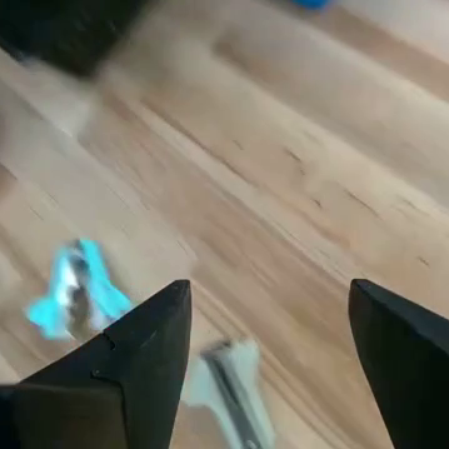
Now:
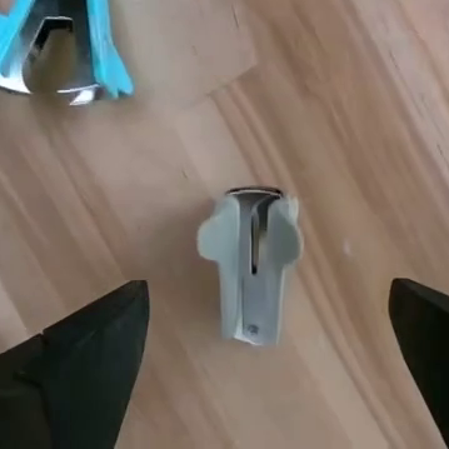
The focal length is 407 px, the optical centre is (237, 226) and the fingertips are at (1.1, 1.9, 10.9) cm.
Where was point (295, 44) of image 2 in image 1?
[218, 241]
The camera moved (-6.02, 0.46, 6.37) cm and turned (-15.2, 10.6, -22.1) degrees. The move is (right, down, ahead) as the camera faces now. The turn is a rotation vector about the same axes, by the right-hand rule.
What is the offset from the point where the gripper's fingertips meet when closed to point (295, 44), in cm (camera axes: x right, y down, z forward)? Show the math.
Same point in image 1: (218, 241)
Lens distortion: small
Corrected for the turn = (218, 241) rotated by (15.2, -10.6, 22.1) degrees = (158, 109)
Disparity in x = 158 − 295 = -137 px
Pixels from centre = 158 − 237 = -79 px
Depth = (focal length × move right − pixels from centre × move ahead) ÷ disparity = (407 × (-6.02) − (-79) × 6.37) ÷ (-137) = (-2450.14 − (-503.23)) ÷ (-137) = -1946.91 ÷ (-137) = 14.2 cm
Right of the camera = (x − centre x) × depth ÷ focal length = (295 − 237) × 14.2 ÷ 407 = 2.0 cm
Down from the camera = (y − centre y) × depth ÷ focal length = (44 − 226) × 14.2 ÷ 407 = -6.3 cm
Offset = (right, down, depth) − fingertips = (2.0, -6.3, 14.2) − (1.1, 1.9, 10.9) = (0.9, -8.2, 3.3) cm
Is that point where the fingertips would close? no
